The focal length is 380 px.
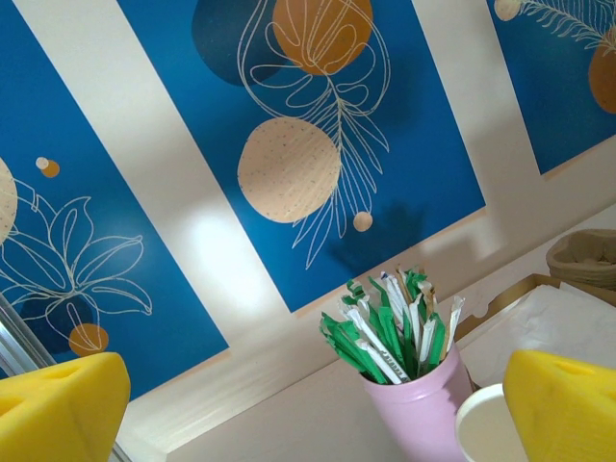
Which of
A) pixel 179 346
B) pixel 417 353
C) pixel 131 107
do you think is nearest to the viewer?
pixel 417 353

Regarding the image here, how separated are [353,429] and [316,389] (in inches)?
5.09

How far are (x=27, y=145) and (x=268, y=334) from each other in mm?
479

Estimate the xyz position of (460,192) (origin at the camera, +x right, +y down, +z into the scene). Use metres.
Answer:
(0.280, -0.071, 0.695)

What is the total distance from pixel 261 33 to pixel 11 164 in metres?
0.420

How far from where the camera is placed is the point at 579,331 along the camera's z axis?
476 millimetres

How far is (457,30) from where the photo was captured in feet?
2.085

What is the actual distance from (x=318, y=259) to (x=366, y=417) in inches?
10.28

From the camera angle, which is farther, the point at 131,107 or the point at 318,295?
the point at 318,295

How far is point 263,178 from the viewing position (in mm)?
625

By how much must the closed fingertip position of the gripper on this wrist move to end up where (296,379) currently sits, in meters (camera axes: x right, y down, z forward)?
(-0.024, 0.245, 0.614)

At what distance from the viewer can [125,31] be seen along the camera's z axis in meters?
0.546

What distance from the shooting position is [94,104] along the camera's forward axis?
55.7 cm

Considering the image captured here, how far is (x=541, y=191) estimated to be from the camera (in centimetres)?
72.7

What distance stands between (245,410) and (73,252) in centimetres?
40.6

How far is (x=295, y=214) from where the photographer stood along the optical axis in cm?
64.7

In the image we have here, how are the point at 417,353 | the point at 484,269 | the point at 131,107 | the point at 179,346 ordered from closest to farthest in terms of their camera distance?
the point at 417,353 < the point at 131,107 < the point at 179,346 < the point at 484,269

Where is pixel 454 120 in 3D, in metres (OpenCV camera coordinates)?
(0.258, -0.194, 0.666)

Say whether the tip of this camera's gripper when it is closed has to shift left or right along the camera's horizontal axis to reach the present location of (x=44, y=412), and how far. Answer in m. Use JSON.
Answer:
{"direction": "left", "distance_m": 0.049}

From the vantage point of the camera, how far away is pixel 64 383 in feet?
0.245

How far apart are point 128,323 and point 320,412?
0.349 m

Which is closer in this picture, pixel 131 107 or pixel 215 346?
pixel 131 107

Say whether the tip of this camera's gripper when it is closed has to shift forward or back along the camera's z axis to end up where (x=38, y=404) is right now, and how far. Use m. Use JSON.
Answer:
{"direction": "back", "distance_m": 0.026}

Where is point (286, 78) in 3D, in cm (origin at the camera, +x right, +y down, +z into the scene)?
(-3.6, -24.2, 60.1)

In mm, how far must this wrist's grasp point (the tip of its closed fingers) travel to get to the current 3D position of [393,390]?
311

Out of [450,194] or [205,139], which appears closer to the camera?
[205,139]

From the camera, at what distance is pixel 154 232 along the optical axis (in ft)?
1.998
